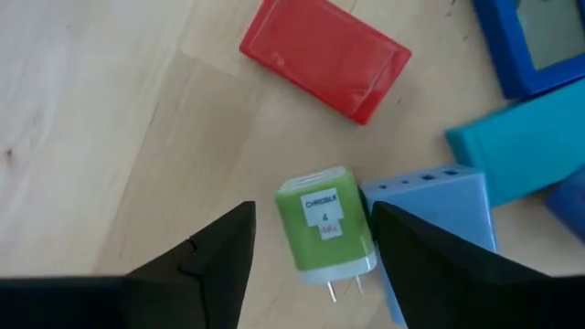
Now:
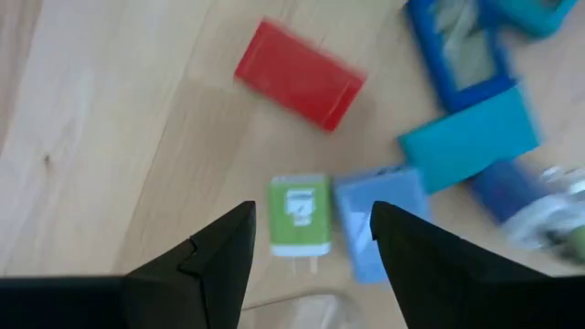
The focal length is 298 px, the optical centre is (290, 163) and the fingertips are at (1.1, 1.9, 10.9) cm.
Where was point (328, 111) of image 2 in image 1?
[359, 97]
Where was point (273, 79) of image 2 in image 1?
[289, 55]
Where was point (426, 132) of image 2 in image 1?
[487, 125]
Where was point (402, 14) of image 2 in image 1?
out of view
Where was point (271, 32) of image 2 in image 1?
out of view
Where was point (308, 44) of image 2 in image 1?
[335, 7]
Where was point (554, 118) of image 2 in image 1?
out of view
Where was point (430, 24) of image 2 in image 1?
out of view
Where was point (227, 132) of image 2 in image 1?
[229, 123]
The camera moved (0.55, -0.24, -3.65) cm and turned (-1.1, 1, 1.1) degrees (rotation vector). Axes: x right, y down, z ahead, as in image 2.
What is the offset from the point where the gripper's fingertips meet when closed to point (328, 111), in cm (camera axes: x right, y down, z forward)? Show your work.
In image 1: (359, 97)
Lens distortion: small
Corrected for the turn = (359, 97) rotated by (1.1, -1, -1.1) degrees = (353, 90)
Disparity in x = 353 - 328 = 25 px
Pixels from centre = 353 - 290 = 63 px
Depth = (focal length × move right - pixels from centre × move ahead) / disparity = (298 × 0.55 - 63 × (-3.65)) / 25 = (163.9 - (-229.95)) / 25 = 393.85 / 25 = 15.8 cm
Right of the camera = (x - centre x) × depth / focal length = (328 - 290) × 15.8 / 298 = 2.0 cm
Down from the camera = (y - centre y) × depth / focal length = (111 - 163) × 15.8 / 298 = -2.8 cm
From the fingertips = (right, down, depth) - fingertips = (2.0, -2.8, 15.8) - (1.1, 1.9, 10.9) = (0.9, -4.7, 4.9) cm
Between the fingers? no
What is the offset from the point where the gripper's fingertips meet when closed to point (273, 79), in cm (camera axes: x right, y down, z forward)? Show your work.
In image 1: (289, 55)
Lens distortion: small
Corrected for the turn = (289, 55) rotated by (1.1, -1, -1.1) degrees = (282, 49)
Disparity in y = 49 - 79 = -30 px
Pixels from centre = 49 - 163 = -114 px
Depth = (focal length × move down - pixels from centre × move ahead) / disparity = (298 × (-0.24) - (-114) × (-3.65)) / (-30) = (-71.52 - 416.1) / (-30) = -487.62 / (-30) = 16.3 cm
Right of the camera = (x - centre x) × depth / focal length = (273 - 290) × 16.3 / 298 = -0.9 cm
Down from the camera = (y - centre y) × depth / focal length = (79 - 163) × 16.3 / 298 = -4.6 cm
From the fingertips = (right, down, depth) - fingertips = (-0.9, -4.6, 16.3) - (1.1, 1.9, 10.9) = (-2.0, -6.5, 5.4) cm
Between the fingers? no
